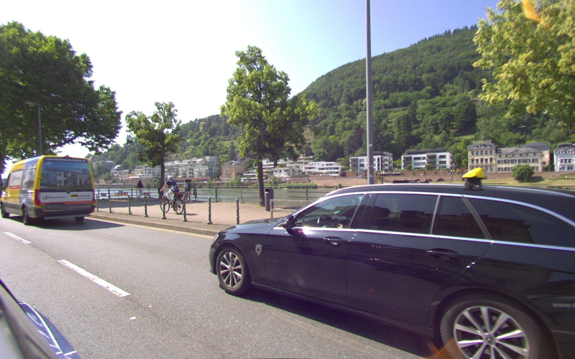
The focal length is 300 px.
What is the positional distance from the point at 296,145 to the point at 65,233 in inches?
441

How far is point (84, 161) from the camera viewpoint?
11.6 m

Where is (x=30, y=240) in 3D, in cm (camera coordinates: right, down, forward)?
(-695, 165, 824)

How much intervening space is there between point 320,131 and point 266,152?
9.19ft

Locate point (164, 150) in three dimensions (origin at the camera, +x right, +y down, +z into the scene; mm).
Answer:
(-9673, -2181, 24330)

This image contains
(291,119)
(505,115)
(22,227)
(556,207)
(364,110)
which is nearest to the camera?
(556,207)

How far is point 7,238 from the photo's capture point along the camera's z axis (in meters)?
8.54

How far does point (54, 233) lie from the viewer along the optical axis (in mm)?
9608

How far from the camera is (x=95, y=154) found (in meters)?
29.9

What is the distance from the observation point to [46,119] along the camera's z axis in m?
24.3

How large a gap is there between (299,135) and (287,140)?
1.25 metres

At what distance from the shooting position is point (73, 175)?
36.9 feet

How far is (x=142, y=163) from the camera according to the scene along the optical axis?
24899 mm

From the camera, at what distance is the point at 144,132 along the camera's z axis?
21.8 m

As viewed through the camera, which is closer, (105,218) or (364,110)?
(364,110)

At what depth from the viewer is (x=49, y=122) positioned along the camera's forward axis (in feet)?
80.3

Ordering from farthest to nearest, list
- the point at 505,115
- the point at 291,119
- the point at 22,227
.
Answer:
the point at 291,119, the point at 22,227, the point at 505,115

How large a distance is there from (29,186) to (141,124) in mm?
12511

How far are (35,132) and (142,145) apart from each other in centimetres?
881

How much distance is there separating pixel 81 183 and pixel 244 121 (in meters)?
7.43

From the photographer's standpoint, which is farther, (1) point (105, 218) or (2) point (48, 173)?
(1) point (105, 218)

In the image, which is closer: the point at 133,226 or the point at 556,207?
the point at 556,207

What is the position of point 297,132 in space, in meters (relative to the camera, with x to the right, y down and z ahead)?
(0.69, -2.20, 14.59)
